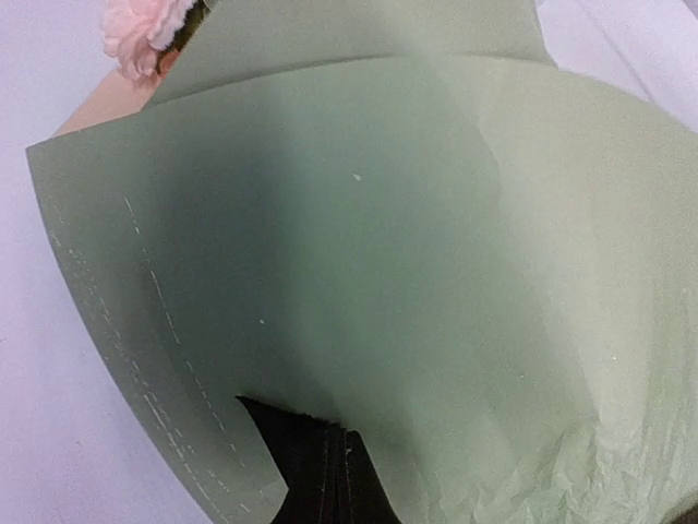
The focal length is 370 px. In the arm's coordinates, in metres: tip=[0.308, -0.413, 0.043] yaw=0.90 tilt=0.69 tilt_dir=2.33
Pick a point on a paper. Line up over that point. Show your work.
Paper: pixel (434, 255)
Spot straight below the gripper: (328, 415)
Gap right in the picture ≈ 0.023 m
Gap up in the picture ≈ 0.050 m
Picture right, in the arm's axes = (cos(yaw), sin(yaw)) = (cos(0.90), sin(0.90)) = (0.622, 0.783)
Picture up, in the arm's axes = (-sin(yaw), cos(yaw)) = (-0.783, 0.622)
Move = gap right × picture right + gap up × picture up = 0.023 × (0.622, 0.783) + 0.050 × (-0.783, 0.622) = (-0.025, 0.049) m
New position = tip + move = (0.308, -0.413) + (-0.025, 0.049) = (0.283, -0.364) m
Distance to move = √((-0.025)² + 0.049²) = 0.055 m
Lined up before moving (within 0.02 m)? 0.055 ≥ 0.02, so no
